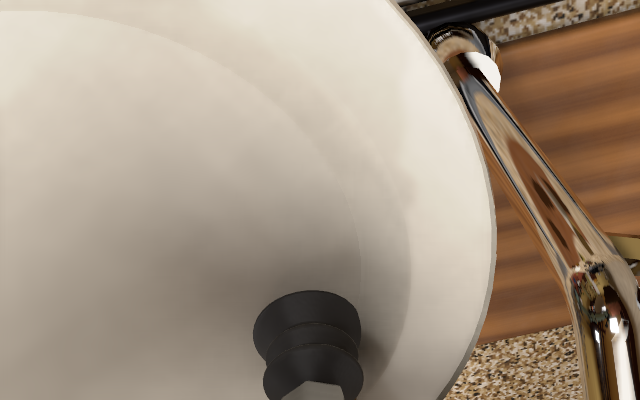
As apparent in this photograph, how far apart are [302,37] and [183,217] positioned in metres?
0.043

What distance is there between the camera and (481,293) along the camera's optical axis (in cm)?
12.3

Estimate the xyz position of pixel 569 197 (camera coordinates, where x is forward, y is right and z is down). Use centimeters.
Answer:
(34.1, 13.8, -0.1)

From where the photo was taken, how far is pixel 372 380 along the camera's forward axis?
13.5cm

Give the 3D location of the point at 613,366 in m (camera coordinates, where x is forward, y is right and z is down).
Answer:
(0.289, 0.138, 0.078)

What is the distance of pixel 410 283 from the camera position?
12.0 centimetres

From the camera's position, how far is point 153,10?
0.303ft

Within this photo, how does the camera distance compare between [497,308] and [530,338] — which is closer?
[497,308]

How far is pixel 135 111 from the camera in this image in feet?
0.340

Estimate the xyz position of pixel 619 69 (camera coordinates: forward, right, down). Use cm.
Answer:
(57.5, 28.0, -12.2)

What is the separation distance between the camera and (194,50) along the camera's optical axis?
0.098m

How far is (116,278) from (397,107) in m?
0.065

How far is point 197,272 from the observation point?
0.402ft

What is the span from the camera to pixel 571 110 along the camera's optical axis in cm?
59.5

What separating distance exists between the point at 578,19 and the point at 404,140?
54.1 cm

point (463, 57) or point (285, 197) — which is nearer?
point (285, 197)

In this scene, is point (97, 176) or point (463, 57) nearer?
point (97, 176)

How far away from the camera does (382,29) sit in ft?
0.306

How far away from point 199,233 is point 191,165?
0.015m

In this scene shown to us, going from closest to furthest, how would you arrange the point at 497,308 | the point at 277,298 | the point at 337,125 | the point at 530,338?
the point at 337,125
the point at 277,298
the point at 497,308
the point at 530,338

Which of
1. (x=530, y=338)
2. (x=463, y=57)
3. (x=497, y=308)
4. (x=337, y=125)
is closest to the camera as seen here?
(x=337, y=125)

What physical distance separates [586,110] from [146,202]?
57.0 cm
